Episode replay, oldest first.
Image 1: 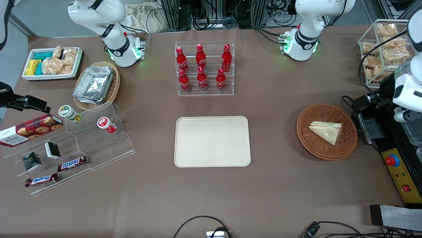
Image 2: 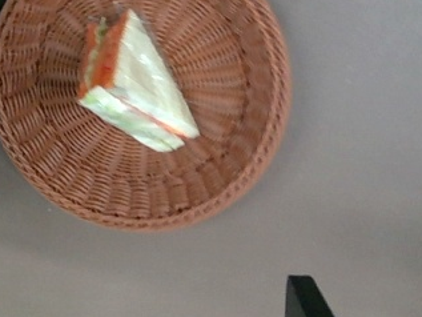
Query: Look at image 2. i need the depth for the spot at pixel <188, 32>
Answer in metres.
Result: 0.502 m
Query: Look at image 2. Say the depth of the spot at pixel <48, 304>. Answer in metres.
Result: 0.629 m
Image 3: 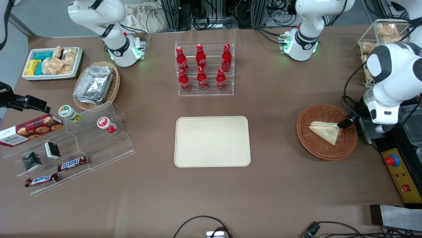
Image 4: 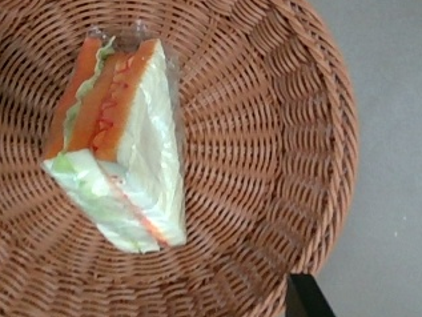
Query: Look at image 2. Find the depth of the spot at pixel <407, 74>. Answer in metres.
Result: 0.538 m
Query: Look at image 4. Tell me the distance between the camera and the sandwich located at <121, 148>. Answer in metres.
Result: 0.237 m
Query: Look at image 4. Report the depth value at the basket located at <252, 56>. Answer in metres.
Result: 0.348 m
